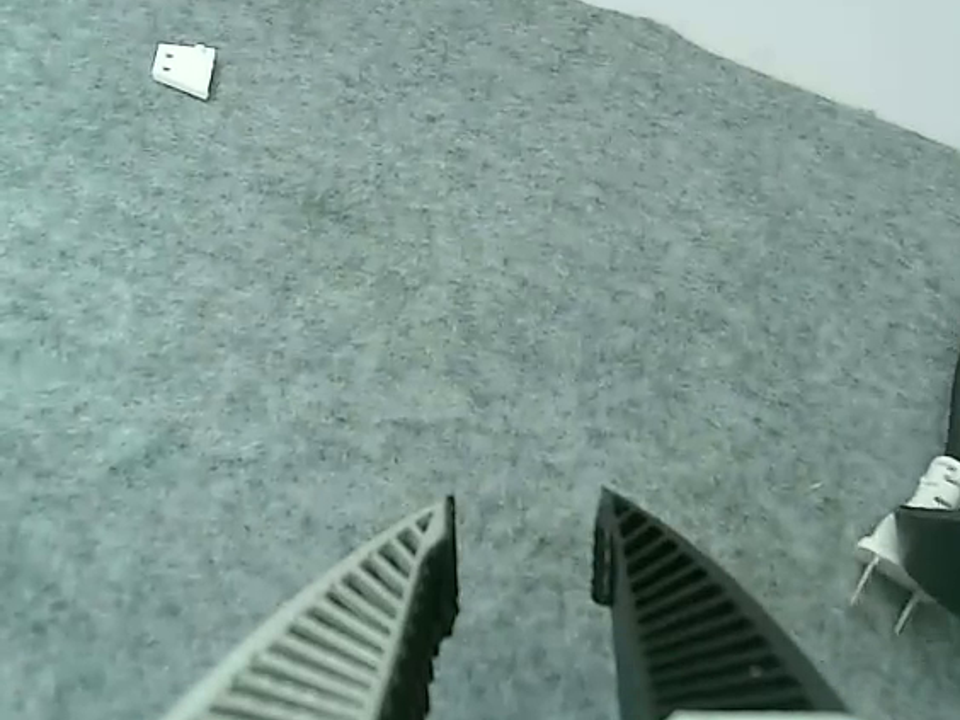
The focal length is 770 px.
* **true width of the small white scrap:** 1.7 centimeters.
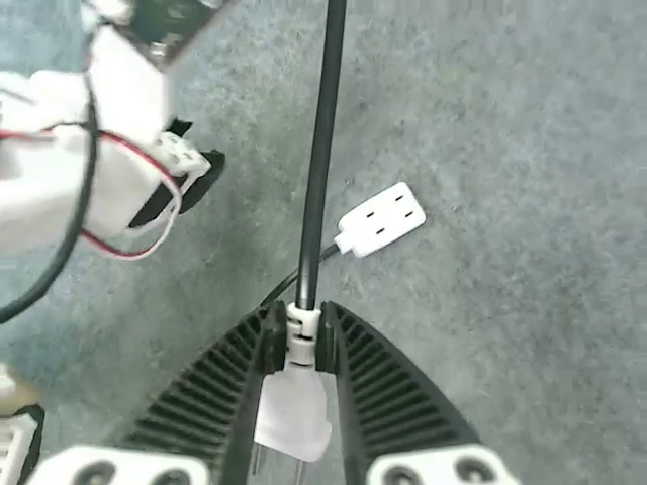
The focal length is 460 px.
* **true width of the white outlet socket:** 3.0 centimeters.
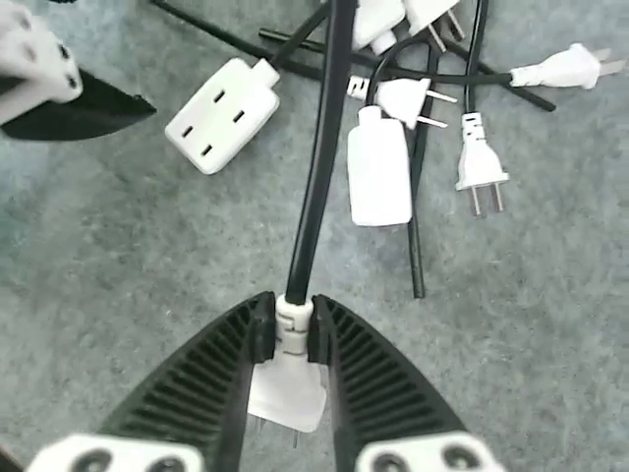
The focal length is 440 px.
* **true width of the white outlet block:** 3.3 centimeters.
